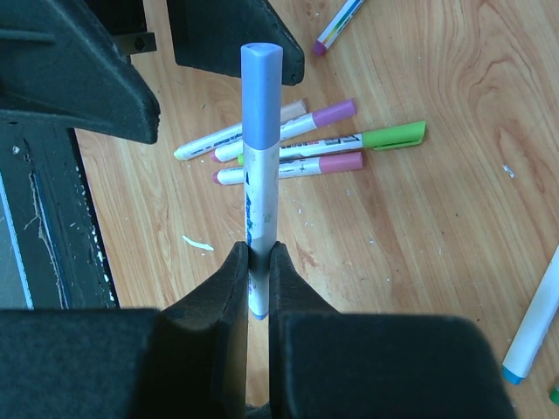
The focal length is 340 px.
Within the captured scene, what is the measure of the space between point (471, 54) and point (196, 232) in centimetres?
25.0

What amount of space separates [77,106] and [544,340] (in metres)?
0.275

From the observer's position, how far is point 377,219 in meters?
0.246

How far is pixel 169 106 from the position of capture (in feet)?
1.028

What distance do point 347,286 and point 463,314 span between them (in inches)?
3.11

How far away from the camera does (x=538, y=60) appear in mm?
209

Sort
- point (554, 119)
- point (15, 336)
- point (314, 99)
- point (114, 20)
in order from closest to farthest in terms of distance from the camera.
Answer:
point (15, 336) → point (114, 20) → point (554, 119) → point (314, 99)

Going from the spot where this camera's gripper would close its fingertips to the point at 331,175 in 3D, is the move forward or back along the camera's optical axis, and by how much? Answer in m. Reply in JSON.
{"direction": "forward", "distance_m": 0.109}

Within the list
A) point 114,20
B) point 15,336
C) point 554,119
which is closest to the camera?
point 15,336

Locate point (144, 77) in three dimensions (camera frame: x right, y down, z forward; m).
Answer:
(-0.127, -0.125, 0.325)

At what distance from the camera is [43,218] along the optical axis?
375 mm

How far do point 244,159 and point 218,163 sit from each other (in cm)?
18.4

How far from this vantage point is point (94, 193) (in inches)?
13.76

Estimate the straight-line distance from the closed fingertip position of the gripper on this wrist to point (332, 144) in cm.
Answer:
12.6

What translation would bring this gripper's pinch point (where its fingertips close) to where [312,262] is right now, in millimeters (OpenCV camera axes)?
(34, 23, 116)

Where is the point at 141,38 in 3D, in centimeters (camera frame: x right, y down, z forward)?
(-6.7, -8.4, 16.8)

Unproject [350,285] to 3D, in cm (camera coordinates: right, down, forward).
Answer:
(5.5, 5.9, 25.4)

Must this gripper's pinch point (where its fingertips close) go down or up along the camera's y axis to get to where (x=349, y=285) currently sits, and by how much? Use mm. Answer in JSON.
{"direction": "down", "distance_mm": 39}

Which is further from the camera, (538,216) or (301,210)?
(301,210)

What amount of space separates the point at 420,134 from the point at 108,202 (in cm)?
29.4

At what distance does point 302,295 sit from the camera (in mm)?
88

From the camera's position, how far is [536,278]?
8.30 inches

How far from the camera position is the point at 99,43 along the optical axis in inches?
3.29

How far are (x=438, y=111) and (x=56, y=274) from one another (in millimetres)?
403

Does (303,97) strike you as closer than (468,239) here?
No

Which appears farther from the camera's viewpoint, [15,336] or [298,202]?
[298,202]

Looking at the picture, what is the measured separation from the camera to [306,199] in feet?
0.873
